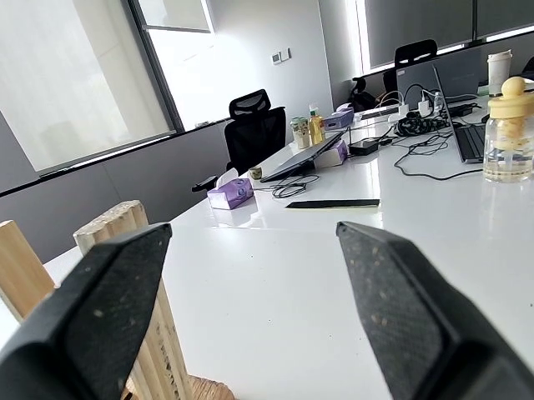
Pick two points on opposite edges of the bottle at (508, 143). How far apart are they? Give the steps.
Actual size ≈ 18.5 cm
Edges: (508, 79), (508, 181)
Apparent size = 181 − 79 = 102 px
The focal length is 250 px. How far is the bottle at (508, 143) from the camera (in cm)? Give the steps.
Depth = focal length × actual size / apparent size = 250 × 18.5 / 102 = 45.3 cm
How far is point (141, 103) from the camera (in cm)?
179.3
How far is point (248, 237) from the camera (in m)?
0.577
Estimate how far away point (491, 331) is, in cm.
4.6
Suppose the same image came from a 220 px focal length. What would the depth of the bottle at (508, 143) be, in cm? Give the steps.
Depth = focal length × actual size / apparent size = 220 × 18.5 / 102 = 39.9 cm
